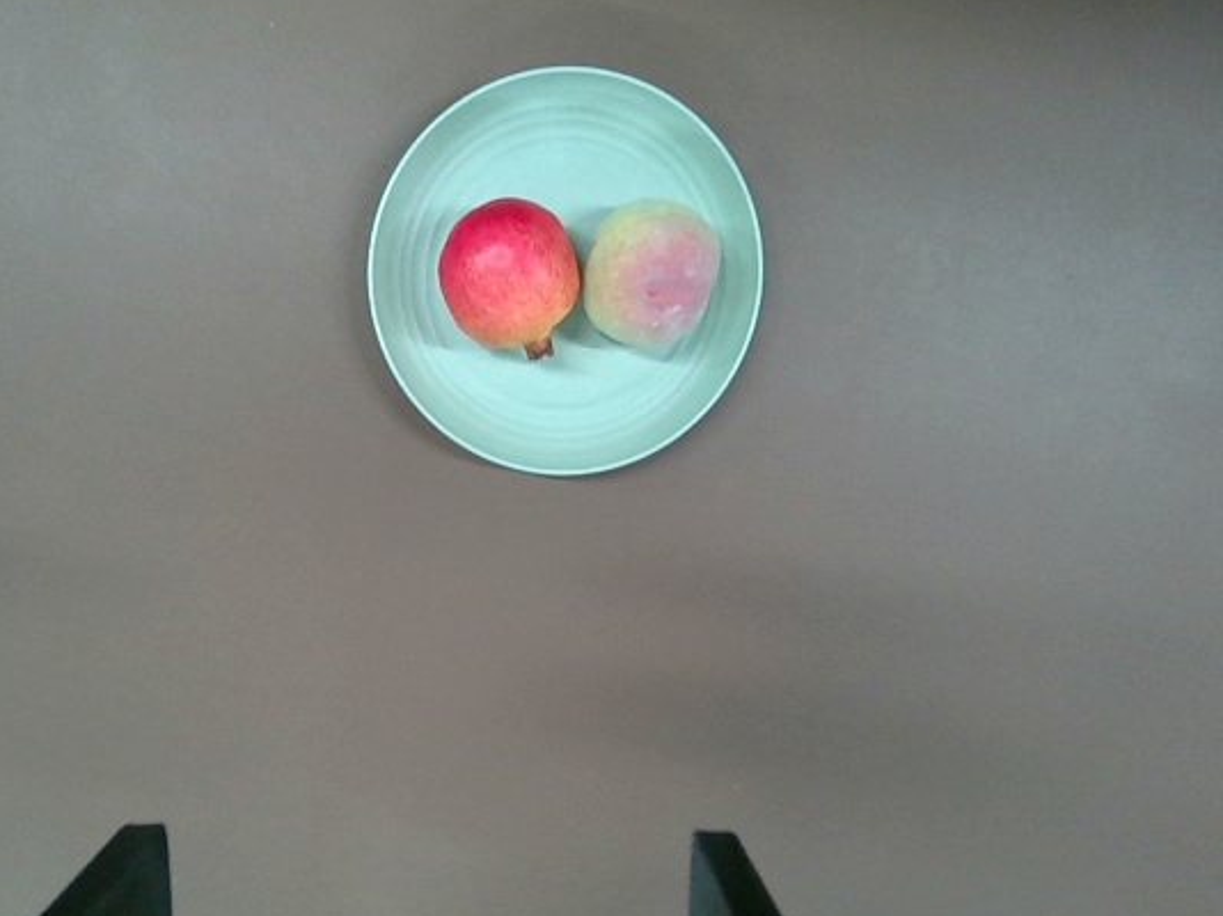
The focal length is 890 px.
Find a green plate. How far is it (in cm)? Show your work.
Location: (585, 140)
Opposite edges: (424, 412), (708, 128)
Apparent size = √((708 - 424)² + (412 - 128)²) = 402 px
True size ≈ 22.5 cm
Distance = focal length × true size / apparent size = 890 × 22.5 / 402 = 49.8 cm
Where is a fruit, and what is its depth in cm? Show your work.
Location: (507, 259)
Opposite edges: (478, 339), (541, 207)
Apparent size = √((541 - 478)² + (339 - 207)²) = 146 px
True size ≈ 7.6 cm
Distance = focal length × true size / apparent size = 890 × 7.6 / 146 = 46.3 cm
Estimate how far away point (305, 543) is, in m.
0.560
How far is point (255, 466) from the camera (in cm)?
55.0
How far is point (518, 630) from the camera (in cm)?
57.2
